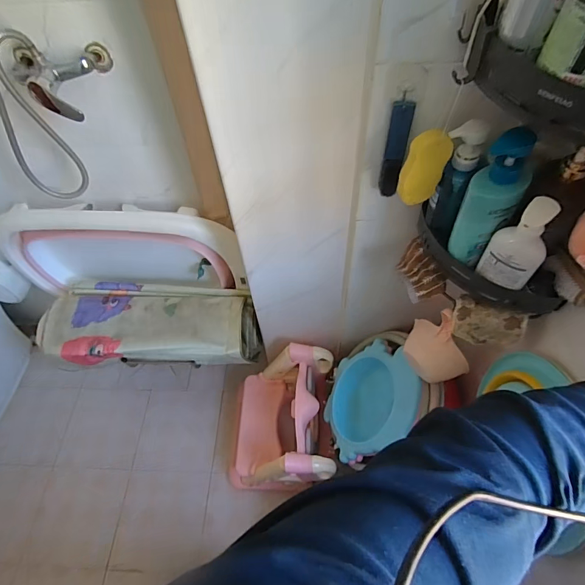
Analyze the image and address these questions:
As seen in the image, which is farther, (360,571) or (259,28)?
(259,28)

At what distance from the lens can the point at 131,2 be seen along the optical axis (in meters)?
0.706

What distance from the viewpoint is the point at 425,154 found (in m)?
0.534

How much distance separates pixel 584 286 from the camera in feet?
1.766

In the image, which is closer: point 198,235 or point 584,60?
point 584,60

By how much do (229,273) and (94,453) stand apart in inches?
36.05

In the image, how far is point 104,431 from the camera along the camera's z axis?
1.489 metres

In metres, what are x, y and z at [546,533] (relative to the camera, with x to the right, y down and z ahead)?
(0.146, 0.139, 0.220)

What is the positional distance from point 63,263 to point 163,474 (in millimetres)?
857

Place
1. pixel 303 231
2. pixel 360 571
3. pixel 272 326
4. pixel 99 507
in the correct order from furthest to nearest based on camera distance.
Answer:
pixel 99 507
pixel 272 326
pixel 303 231
pixel 360 571

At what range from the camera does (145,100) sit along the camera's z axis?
875mm

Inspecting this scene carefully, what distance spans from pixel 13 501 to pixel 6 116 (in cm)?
141.1

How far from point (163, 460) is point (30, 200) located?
3.309 feet

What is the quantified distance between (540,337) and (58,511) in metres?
1.620

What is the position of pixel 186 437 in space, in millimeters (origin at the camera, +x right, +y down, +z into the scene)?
(-415, 567, 1495)

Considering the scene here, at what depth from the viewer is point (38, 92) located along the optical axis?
2.469 ft

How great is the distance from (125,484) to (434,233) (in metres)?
1.392

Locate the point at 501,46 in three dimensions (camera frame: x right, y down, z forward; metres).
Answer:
(0.228, -0.267, 0.415)

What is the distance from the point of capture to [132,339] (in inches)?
47.16

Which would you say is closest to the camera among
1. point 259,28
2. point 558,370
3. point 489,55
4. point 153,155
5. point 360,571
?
point 360,571

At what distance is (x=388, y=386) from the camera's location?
100.8cm

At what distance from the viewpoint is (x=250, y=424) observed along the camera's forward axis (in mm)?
1296

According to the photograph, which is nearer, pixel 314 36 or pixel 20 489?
pixel 314 36
